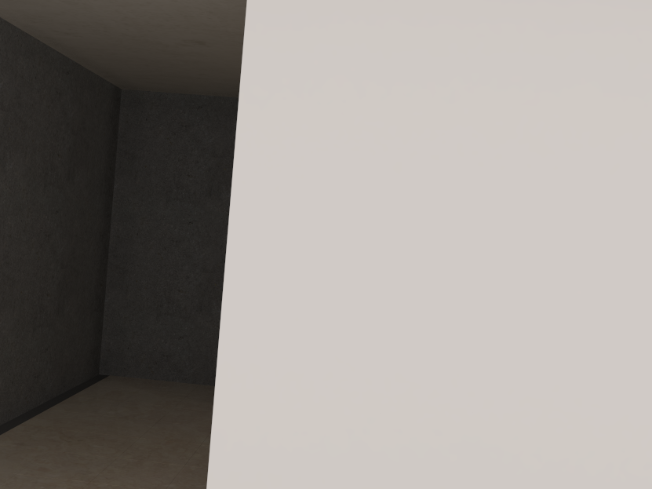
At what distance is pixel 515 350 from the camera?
2.12 meters

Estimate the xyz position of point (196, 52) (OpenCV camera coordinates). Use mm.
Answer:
(-836, -1242, 4484)

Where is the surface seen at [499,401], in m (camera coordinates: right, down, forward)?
(0.53, 0.48, 2.13)

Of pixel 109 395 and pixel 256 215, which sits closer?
pixel 256 215

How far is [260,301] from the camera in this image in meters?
2.17

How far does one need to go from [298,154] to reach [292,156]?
0.07 feet

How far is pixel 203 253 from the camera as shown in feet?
19.7

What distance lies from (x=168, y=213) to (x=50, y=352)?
1.56 m

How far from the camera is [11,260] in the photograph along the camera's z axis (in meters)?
4.39

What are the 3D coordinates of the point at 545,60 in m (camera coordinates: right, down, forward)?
(0.66, -0.55, 2.10)

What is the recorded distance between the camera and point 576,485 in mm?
2115

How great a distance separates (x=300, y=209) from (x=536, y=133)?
2.45 feet

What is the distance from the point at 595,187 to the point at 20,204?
3.63 metres

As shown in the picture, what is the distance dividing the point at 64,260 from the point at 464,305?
12.7 feet

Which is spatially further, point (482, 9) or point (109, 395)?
point (109, 395)

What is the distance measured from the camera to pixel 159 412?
5.05m

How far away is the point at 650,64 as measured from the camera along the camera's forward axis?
2.09 meters

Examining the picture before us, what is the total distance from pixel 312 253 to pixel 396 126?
1.53ft

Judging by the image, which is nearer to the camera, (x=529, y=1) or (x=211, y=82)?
(x=529, y=1)

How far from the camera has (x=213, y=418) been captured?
218 cm

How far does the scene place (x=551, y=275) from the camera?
6.93 feet
